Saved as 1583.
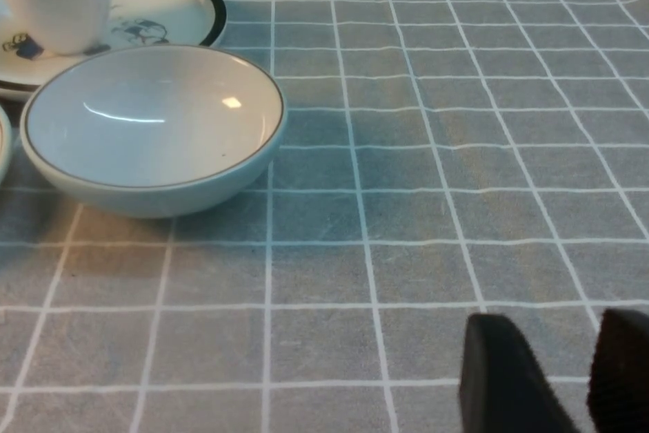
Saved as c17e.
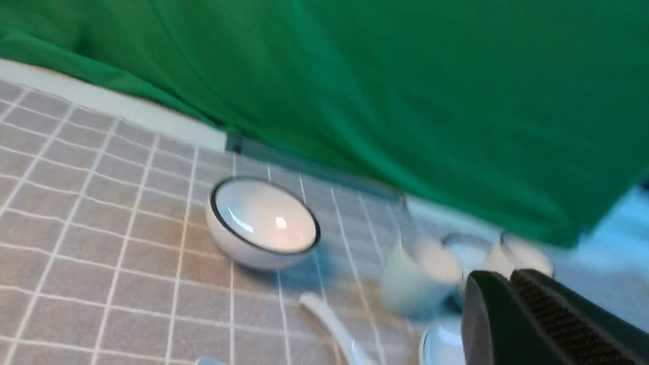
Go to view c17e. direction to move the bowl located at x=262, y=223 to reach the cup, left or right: right
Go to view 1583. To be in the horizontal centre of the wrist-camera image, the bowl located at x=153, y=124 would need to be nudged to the right.
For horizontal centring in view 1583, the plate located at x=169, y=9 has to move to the right.
